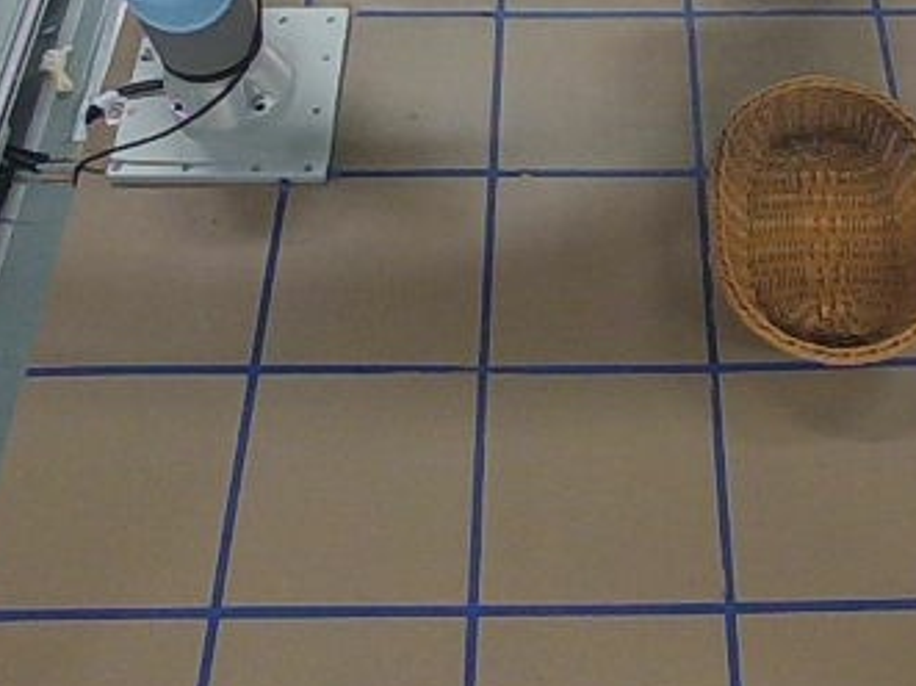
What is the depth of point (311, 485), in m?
1.004
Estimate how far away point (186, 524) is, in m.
0.986
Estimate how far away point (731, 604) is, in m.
0.947
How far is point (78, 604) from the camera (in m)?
0.951
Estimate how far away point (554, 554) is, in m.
0.971
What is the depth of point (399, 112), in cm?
122.3
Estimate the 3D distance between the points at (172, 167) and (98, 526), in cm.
40.6
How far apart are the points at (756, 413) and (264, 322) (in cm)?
52.6
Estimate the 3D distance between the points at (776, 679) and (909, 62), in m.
0.732
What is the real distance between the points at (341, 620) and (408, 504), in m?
0.118
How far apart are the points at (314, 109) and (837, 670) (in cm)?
82.3
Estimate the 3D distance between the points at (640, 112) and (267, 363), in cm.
51.1
